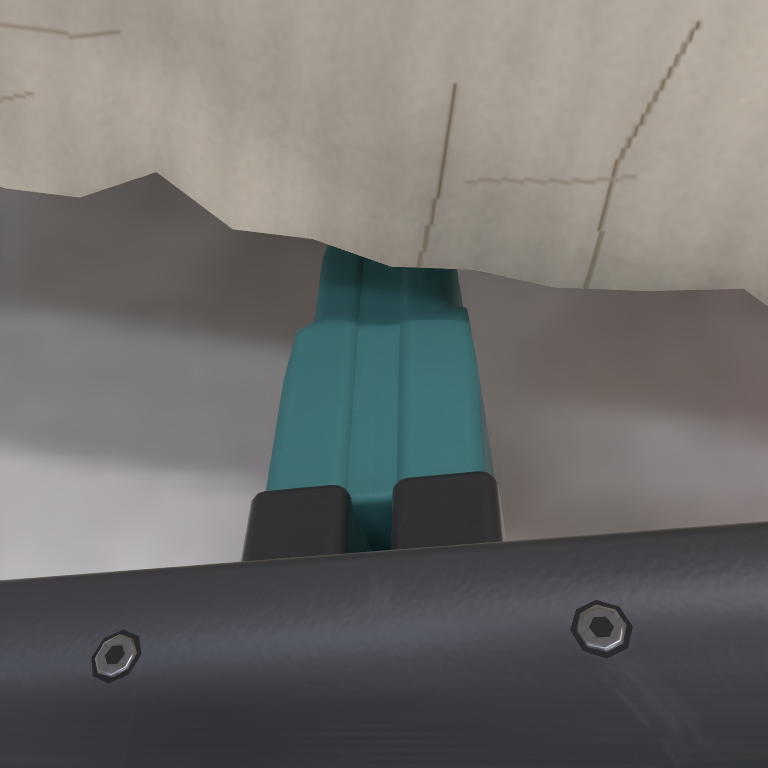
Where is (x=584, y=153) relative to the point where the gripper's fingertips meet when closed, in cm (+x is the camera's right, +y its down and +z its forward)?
(1.8, -1.2, -5.0)

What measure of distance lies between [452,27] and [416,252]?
0.081ft

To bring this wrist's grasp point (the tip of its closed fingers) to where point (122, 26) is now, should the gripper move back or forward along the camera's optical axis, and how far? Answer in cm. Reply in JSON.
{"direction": "back", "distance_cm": 4.8}

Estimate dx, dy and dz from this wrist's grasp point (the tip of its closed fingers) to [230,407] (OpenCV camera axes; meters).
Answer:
(-0.040, 0.019, 0.042)

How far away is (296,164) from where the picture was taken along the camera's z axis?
0.287 ft

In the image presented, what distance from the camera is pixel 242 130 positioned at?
0.09 meters

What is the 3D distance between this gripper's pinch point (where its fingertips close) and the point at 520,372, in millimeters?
54

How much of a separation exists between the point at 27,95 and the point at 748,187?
0.270 ft

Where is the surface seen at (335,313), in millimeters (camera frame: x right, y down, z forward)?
(-7, -10, 104)

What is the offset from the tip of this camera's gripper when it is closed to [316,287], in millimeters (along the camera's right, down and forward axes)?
(-20, -11, 51)

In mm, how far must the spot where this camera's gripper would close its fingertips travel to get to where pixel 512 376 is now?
53

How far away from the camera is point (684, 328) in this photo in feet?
0.59

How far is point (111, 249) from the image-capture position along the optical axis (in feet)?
0.61

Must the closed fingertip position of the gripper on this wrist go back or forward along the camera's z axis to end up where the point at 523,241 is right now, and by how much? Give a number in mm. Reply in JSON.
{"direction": "back", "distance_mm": 45}

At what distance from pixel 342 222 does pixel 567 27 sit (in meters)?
0.03

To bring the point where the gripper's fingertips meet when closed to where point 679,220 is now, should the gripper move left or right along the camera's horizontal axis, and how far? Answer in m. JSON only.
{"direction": "right", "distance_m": 0.029}

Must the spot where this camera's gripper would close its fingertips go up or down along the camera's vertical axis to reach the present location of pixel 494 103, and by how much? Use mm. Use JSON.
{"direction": "up", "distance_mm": 18}

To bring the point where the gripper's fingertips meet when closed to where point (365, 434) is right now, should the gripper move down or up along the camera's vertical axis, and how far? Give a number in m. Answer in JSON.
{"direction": "down", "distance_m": 0.019}

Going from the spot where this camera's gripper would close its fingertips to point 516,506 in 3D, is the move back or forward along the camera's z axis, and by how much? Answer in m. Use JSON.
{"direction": "forward", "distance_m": 0.035}

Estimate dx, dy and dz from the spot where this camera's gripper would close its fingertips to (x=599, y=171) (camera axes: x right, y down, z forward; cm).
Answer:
(2.0, -1.0, -5.0)
